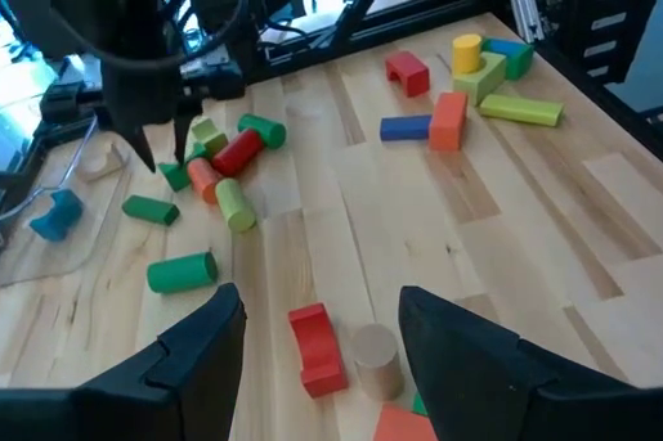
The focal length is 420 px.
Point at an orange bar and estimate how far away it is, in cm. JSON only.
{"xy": [447, 126], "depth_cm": 41.9}
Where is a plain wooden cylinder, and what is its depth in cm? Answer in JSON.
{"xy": [375, 354], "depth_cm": 25.7}
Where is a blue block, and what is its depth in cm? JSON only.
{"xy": [52, 225], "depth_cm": 50.2}
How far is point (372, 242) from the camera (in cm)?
38.8
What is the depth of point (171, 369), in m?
0.063
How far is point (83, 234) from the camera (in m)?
0.515
